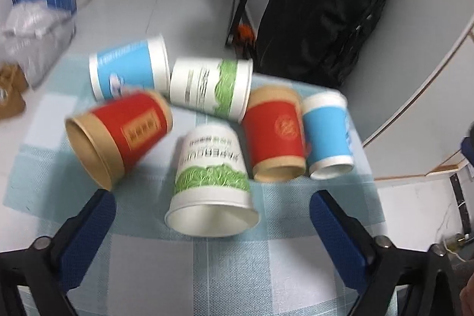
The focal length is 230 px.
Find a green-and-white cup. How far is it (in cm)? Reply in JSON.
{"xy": [210, 177], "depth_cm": 13.5}
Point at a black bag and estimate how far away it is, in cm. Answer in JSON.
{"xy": [325, 3], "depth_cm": 33.9}
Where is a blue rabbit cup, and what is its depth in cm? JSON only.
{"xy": [327, 135], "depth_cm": 20.5}
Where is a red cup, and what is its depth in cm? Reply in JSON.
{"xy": [121, 135], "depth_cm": 14.1}
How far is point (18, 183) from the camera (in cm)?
15.1
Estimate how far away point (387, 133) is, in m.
0.37
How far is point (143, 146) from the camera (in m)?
0.16
